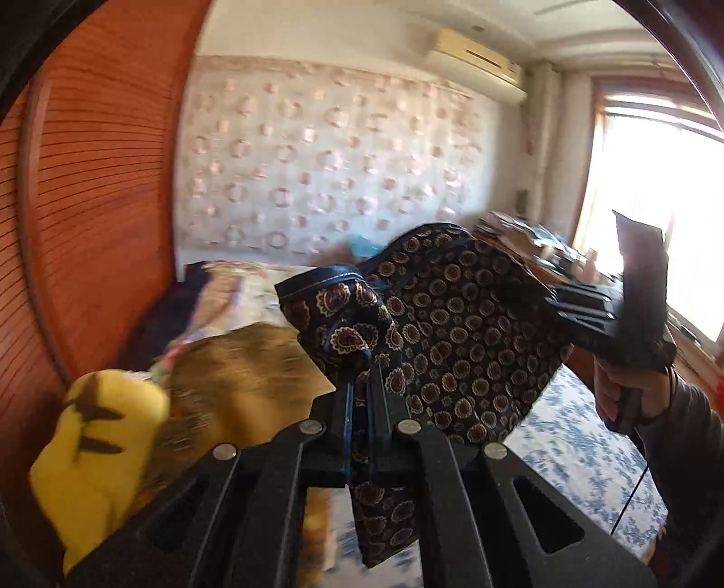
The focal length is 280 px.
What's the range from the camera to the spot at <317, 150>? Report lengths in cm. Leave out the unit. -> 168.7
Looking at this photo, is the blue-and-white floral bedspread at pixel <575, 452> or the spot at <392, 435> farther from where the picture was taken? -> blue-and-white floral bedspread at pixel <575, 452>
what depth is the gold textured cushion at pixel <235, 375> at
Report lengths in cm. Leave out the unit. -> 25.2
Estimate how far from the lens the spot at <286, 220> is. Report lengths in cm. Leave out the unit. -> 188.1
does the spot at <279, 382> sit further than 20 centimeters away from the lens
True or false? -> true
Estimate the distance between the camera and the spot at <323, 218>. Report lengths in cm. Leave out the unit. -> 193.7
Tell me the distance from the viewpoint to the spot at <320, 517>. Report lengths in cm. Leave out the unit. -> 16.2
